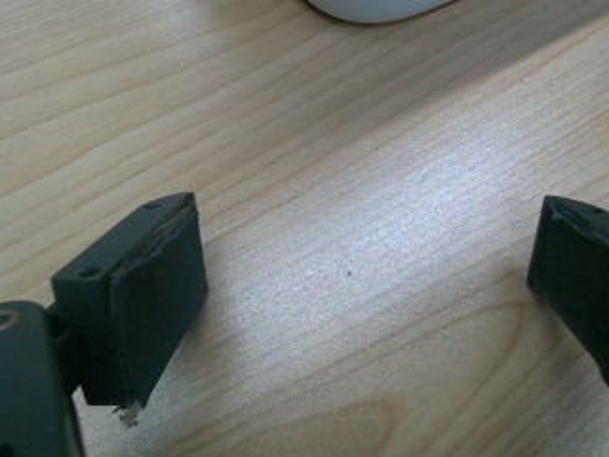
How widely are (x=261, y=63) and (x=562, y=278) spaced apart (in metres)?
0.107

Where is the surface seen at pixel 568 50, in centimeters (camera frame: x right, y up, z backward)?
(8.8, 6.0, -13.0)

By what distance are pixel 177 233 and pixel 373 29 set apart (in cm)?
10.1

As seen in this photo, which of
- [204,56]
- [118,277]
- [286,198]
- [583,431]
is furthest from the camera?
[204,56]

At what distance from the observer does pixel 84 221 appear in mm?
114

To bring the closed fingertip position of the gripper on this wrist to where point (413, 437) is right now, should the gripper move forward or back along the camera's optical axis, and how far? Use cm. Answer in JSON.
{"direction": "back", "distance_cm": 1.9}

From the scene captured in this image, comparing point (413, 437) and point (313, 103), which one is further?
point (313, 103)

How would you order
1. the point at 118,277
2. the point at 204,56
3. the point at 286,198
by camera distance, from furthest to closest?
the point at 204,56 > the point at 286,198 > the point at 118,277

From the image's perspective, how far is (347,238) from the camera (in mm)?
108

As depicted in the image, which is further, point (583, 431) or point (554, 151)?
point (554, 151)

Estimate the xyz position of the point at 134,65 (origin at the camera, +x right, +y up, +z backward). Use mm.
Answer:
(-54, 52, -137)

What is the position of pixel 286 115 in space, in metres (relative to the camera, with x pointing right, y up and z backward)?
(-0.005, 0.034, -0.126)

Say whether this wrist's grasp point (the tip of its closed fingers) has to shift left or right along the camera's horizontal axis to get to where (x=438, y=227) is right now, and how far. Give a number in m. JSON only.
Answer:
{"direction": "right", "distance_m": 0.021}

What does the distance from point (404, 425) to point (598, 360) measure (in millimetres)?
41

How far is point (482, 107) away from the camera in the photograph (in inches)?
4.82

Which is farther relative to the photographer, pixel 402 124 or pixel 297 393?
pixel 402 124

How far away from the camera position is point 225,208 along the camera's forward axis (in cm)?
11.4

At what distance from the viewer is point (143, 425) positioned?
93mm

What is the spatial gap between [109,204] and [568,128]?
0.439 feet

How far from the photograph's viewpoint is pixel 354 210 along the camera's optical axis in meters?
0.111

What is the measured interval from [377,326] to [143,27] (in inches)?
4.93

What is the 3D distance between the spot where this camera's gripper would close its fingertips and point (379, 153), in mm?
22

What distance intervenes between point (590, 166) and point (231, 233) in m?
0.103

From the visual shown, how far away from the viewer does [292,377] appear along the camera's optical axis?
0.095m

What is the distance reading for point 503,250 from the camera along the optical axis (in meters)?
0.103

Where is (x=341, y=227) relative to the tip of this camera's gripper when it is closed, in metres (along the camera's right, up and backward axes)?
(-0.004, -0.004, -0.002)

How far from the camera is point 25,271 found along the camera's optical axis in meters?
0.109
